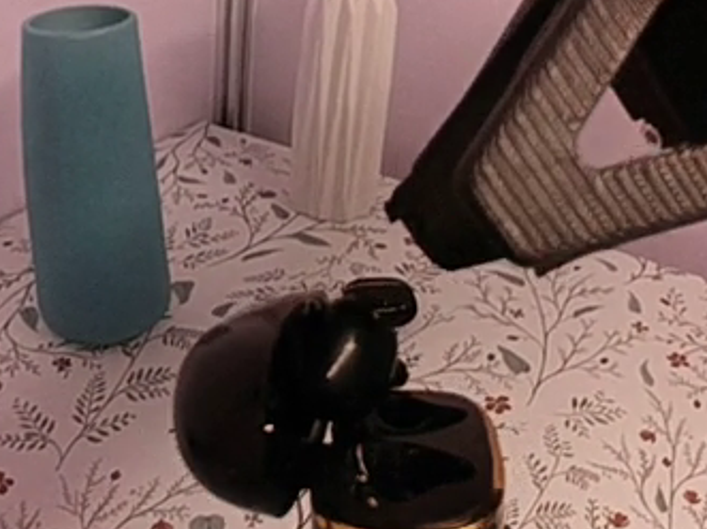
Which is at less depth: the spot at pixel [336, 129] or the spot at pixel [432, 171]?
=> the spot at pixel [432, 171]
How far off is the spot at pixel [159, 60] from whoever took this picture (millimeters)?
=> about 726 millimeters
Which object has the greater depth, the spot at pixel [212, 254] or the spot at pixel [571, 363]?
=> the spot at pixel [212, 254]
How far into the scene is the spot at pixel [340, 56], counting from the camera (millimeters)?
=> about 575 millimeters
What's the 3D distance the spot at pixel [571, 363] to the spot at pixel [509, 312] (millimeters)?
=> about 71 millimeters
